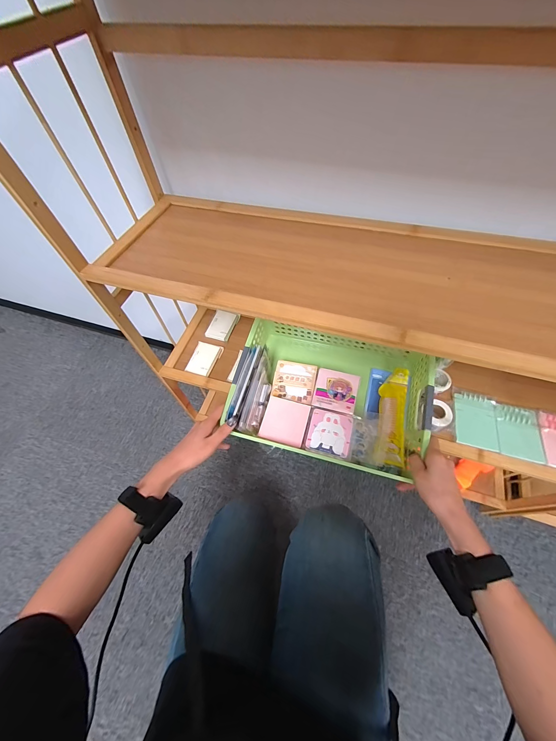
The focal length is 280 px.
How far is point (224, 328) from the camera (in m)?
0.682
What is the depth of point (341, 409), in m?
0.490
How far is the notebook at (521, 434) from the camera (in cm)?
53.7
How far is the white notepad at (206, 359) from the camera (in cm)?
64.4
